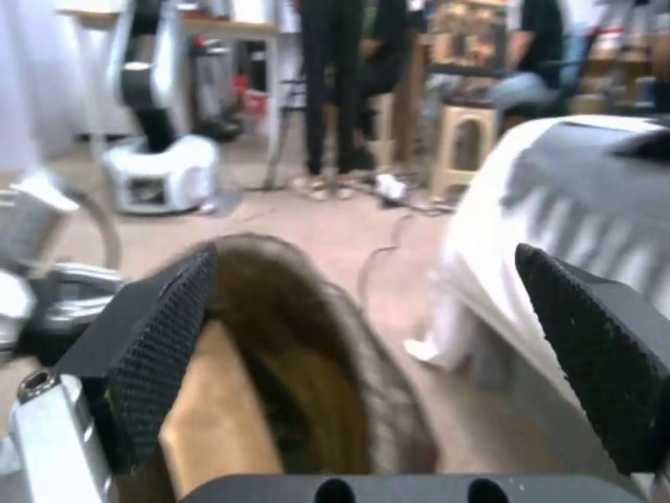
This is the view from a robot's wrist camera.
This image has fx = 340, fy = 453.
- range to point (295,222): 1.73 metres
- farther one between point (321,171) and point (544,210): point (321,171)
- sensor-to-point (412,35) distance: 2.40 metres
